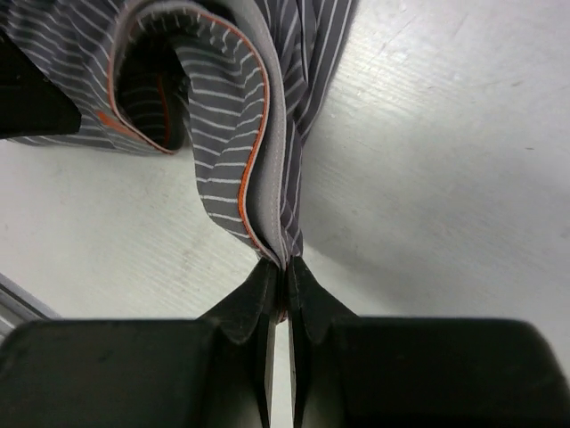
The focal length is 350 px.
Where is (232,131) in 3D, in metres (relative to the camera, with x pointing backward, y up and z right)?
(-0.159, 0.037, -0.023)

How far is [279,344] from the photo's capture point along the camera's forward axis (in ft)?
0.723

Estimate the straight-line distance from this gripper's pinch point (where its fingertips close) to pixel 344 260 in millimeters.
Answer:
62

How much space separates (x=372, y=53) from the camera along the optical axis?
0.171 meters

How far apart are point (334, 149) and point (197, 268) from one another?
11.5cm

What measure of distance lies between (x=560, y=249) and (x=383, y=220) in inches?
3.28

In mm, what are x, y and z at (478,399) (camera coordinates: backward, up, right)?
(-29, -16, 16)

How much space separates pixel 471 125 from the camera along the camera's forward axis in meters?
0.166

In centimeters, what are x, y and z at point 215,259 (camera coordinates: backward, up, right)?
(-22.1, -2.9, -4.2)

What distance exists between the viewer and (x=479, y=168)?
169 millimetres

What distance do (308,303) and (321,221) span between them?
10.7 cm

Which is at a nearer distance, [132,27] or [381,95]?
[132,27]

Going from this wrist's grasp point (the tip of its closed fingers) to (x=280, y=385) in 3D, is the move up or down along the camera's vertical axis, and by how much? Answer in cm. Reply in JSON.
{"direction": "down", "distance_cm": 9.4}

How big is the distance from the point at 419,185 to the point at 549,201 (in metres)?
0.059

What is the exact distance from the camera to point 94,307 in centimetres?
25.9

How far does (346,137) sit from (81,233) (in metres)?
0.195

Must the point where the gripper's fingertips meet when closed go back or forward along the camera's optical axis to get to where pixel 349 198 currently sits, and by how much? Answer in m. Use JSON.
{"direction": "forward", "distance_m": 0.040}

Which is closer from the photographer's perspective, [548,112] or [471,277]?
[548,112]

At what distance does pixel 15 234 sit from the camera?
26.6 centimetres

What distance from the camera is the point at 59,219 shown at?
251 mm

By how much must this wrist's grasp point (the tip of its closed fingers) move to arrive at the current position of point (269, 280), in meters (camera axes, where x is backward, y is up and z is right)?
(0.038, -0.003, -0.001)

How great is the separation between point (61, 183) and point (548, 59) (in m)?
0.290

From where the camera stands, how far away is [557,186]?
161 mm

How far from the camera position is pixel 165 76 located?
0.582 ft

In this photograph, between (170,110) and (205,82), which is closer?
(205,82)
